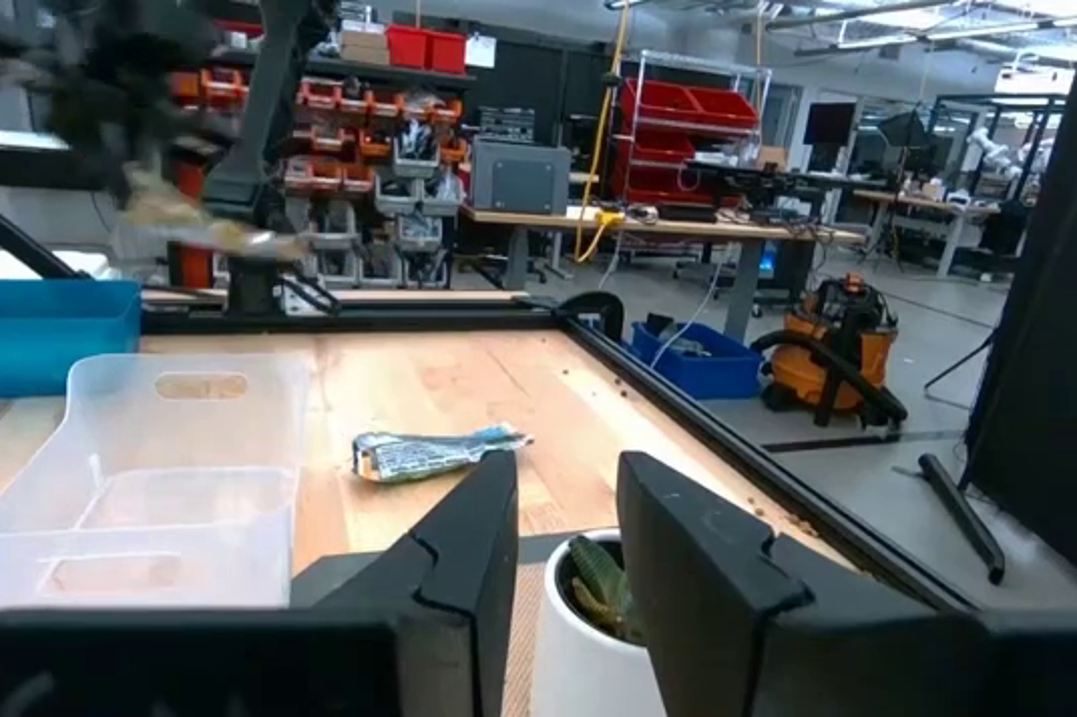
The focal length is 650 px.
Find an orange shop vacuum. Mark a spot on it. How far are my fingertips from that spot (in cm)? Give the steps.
Where the fingertips would meet: pixel (569, 476), depth ≈ 10.9 cm
Orange shop vacuum: pixel (834, 340), depth ≈ 263.3 cm
Forward = object depth - fingertip depth = 263.3 - 10.9 = 252.4 cm
Right of the fingertips ≈ 132.5 cm
Down from the fingertips ≈ -12.1 cm
Distance = √(forward² + right² + down²) = √(252.4² + 132.5² + (-12.1)²) = 285.3 cm
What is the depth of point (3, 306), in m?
0.56
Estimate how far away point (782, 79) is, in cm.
499.8
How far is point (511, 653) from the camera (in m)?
0.32
